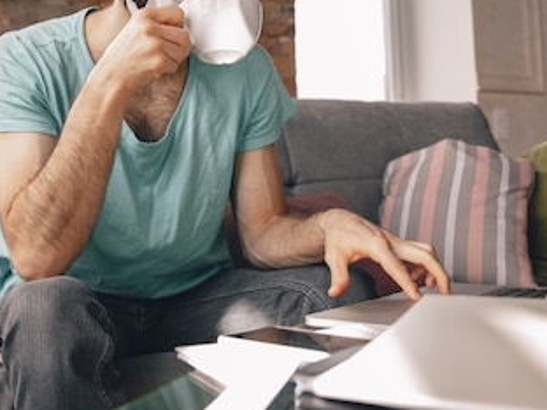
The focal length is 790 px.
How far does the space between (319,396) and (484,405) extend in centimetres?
9

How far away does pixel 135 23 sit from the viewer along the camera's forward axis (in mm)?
1083

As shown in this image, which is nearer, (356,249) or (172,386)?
(172,386)

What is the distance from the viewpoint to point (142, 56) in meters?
1.07

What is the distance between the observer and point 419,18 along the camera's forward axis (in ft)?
13.6

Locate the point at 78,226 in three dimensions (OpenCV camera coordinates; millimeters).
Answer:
(-269, 30, 1078)

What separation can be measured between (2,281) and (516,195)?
129 cm

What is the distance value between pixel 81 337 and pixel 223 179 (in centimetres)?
49

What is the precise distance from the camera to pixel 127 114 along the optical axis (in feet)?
4.21

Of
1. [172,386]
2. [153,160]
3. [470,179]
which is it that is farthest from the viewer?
[470,179]

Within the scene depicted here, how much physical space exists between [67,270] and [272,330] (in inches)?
24.9

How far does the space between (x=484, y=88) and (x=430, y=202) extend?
2032 mm

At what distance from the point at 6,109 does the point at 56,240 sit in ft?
0.75

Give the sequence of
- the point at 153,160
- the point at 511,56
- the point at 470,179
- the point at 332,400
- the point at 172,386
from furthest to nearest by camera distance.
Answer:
the point at 511,56 → the point at 470,179 → the point at 153,160 → the point at 172,386 → the point at 332,400

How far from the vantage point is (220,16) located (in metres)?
1.06

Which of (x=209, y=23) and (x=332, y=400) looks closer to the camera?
(x=332, y=400)

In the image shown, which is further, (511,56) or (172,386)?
(511,56)

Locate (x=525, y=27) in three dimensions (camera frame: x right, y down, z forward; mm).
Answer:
(1254, -894, 4029)

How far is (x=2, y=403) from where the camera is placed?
1.00 meters

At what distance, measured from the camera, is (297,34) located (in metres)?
3.88

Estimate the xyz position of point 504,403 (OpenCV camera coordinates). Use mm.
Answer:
(100, 86, 364)

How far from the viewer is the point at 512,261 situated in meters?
1.93

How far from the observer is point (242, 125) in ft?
4.56
